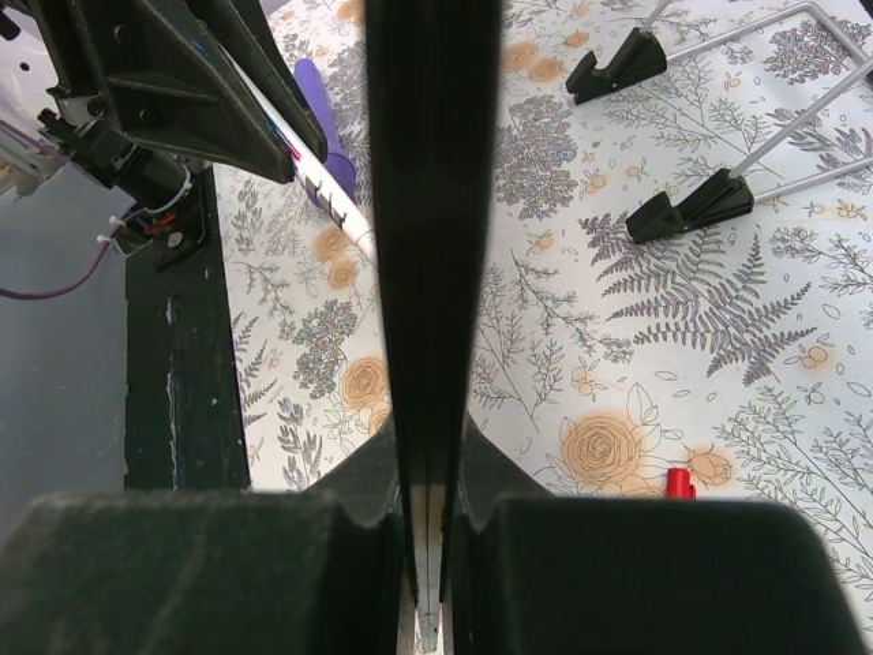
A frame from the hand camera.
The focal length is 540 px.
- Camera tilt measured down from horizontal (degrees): 54
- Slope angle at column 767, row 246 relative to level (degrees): 0
